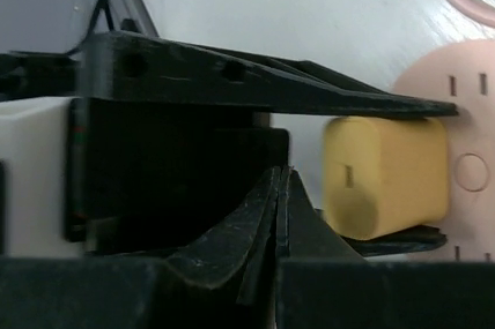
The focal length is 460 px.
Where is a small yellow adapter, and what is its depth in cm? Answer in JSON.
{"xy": [385, 166], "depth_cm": 15.2}
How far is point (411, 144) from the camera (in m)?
0.16
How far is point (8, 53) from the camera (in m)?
0.27
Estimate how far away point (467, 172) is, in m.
0.17
